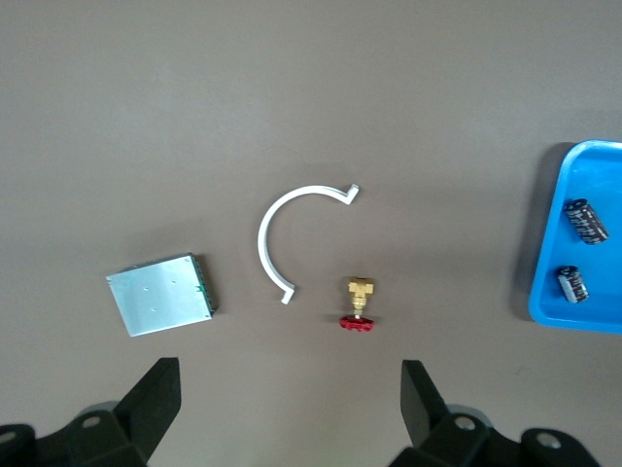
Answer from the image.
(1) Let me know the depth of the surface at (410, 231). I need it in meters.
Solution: 0.548
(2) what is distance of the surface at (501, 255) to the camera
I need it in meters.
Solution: 0.552
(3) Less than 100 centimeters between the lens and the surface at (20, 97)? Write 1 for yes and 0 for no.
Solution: 1
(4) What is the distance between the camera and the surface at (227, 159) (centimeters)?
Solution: 53.4
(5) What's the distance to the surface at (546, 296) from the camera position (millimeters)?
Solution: 559
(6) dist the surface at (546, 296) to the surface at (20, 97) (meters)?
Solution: 0.811
